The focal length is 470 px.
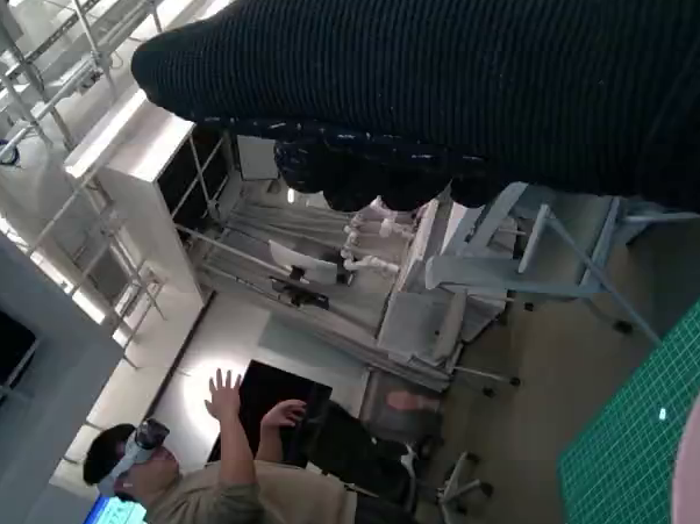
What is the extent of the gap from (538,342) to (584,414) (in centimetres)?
71.7

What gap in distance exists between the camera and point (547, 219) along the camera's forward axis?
1231 millimetres

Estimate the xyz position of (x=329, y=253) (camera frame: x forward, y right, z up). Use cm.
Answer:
(495.5, -21.5, 8.8)

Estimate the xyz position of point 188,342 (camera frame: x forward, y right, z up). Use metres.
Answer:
(4.473, -1.538, -0.764)

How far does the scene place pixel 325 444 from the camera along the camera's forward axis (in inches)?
104.09

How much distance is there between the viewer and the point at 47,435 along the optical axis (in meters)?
3.036

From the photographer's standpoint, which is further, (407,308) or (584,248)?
(407,308)

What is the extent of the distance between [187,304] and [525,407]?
3288 millimetres

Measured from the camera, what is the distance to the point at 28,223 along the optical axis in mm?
2644

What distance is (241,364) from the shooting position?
14.560 feet

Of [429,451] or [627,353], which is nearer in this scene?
[627,353]

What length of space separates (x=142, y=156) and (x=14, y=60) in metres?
0.852

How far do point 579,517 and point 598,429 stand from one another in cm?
8.8

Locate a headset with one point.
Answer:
[150, 433]

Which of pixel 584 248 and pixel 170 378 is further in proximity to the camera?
pixel 170 378

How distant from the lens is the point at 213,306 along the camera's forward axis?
4634mm

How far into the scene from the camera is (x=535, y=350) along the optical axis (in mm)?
2549

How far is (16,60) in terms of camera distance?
2245mm
